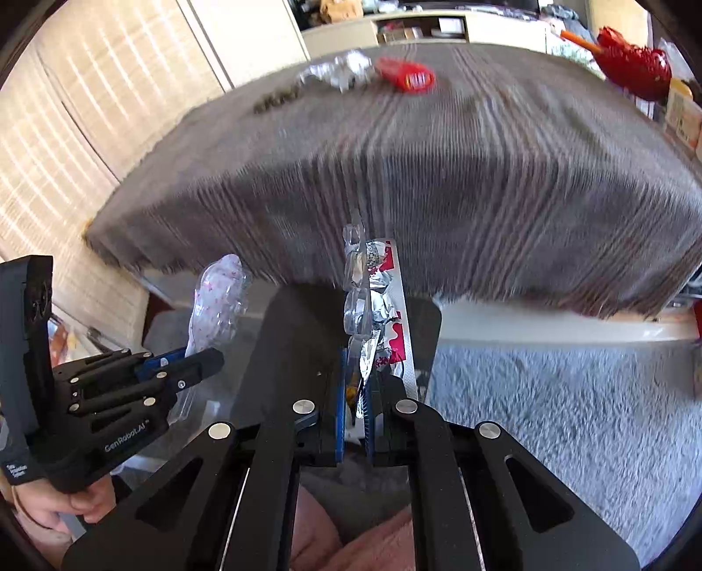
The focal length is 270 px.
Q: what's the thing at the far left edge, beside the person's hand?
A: It's another black gripper, with GenRobot.Ai printed on it.
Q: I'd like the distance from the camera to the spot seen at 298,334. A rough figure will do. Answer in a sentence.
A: From where the picture was taken, the spot seen at 298,334 is about 0.28 m away.
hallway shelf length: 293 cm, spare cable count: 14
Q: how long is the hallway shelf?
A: 293 cm
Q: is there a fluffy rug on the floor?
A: Yes, there is.
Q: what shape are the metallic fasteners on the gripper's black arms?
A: They're round.
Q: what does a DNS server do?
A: turns domain names into IP addresses
